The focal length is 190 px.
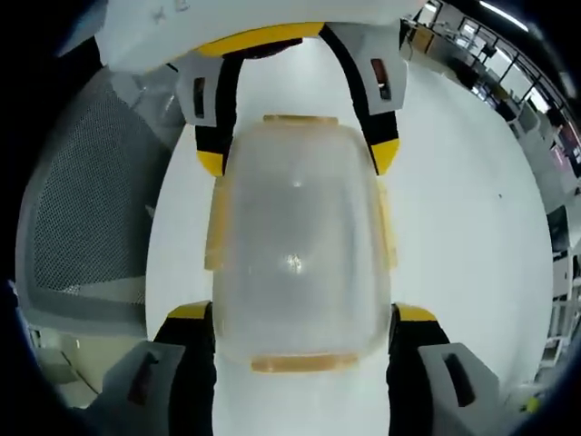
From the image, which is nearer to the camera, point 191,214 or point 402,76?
point 402,76

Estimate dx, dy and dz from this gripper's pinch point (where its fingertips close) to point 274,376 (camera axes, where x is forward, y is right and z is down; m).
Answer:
(0.014, -0.034, 0.096)

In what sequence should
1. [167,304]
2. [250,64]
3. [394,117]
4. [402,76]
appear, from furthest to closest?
[250,64], [167,304], [394,117], [402,76]

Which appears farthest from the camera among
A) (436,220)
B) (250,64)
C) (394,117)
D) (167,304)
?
(250,64)

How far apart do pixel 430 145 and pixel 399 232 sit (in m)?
0.179

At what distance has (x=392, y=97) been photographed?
7.6 centimetres

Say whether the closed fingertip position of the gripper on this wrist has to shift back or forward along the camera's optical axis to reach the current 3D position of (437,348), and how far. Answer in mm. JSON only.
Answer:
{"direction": "back", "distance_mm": 77}

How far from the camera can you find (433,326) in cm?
6.6

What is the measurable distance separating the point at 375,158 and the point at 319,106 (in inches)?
7.30

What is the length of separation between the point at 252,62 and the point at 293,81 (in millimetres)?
134

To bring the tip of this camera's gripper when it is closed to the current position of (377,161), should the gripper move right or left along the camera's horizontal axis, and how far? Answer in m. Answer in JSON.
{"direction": "right", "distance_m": 0.043}

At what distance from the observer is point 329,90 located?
0.267 meters

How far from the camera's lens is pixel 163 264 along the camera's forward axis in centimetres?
17.1

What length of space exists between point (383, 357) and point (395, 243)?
0.411 feet

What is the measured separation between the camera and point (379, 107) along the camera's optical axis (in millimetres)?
82

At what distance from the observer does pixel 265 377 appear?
0.461 ft

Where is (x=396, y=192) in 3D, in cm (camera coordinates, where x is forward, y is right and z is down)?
(20.9, 11.9, -3.5)

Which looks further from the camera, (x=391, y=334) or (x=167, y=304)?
(x=167, y=304)

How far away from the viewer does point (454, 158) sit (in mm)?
241

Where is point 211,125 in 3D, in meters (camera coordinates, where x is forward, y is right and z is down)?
(0.096, -0.051, -0.056)

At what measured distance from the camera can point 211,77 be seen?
0.225 ft

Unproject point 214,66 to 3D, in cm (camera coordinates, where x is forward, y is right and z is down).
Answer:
(6.3, -3.9, -7.3)

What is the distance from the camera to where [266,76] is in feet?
0.909

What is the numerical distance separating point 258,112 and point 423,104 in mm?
336

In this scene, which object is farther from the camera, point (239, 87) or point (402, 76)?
point (239, 87)

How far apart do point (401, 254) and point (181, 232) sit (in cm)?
24.1

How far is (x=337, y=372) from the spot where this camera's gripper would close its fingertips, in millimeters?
101
